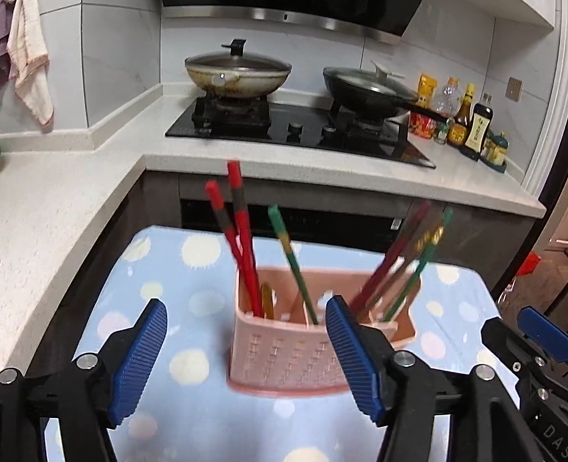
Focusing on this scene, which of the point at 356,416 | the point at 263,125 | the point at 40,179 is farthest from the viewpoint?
the point at 263,125

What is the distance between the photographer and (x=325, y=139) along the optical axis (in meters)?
0.781

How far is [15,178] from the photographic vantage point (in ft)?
1.440

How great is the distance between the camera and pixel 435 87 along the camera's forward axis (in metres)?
1.043

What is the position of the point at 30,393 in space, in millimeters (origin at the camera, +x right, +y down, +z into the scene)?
(-70, 49, 52)

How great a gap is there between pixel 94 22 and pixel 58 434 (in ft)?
2.508

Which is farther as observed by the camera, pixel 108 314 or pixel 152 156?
pixel 152 156

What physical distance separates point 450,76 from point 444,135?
319 mm

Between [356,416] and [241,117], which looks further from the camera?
[241,117]

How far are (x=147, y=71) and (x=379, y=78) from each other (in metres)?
0.771

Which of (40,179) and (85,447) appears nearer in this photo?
(85,447)

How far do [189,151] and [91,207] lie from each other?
27.4cm

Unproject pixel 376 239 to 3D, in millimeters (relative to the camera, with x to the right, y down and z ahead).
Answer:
(260, 24, 807)

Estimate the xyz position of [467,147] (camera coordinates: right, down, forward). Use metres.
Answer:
(0.728, -0.313, 0.971)

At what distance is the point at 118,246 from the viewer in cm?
48.8

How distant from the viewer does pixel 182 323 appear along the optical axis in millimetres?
349

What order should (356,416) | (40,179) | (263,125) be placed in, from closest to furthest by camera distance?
(356,416) < (40,179) < (263,125)

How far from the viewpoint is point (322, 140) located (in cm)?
77.3

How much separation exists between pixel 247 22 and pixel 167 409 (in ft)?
3.789

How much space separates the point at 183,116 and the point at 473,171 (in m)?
0.965

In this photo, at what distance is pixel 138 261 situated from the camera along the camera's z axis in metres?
0.413

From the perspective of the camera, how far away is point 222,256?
1.467ft

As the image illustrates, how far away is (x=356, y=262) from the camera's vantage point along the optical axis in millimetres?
478
